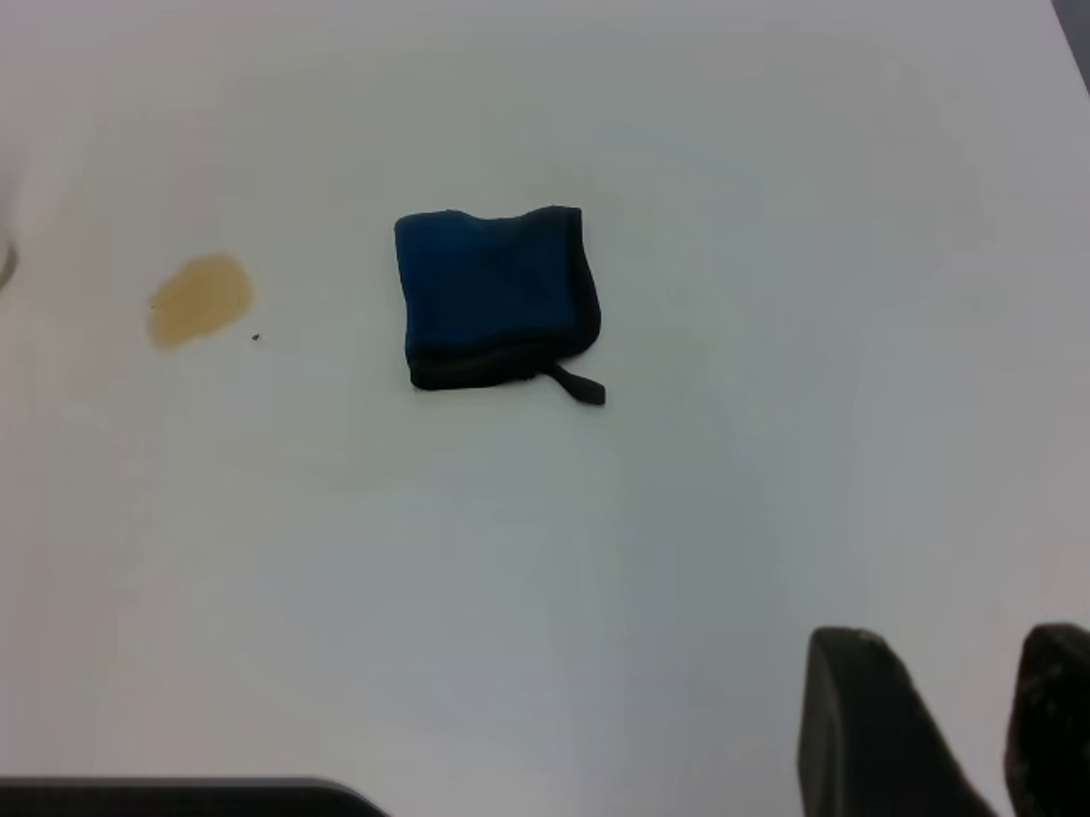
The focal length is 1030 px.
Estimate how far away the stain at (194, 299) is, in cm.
57.6
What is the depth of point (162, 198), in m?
0.652
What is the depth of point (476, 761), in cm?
44.9
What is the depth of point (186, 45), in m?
0.734
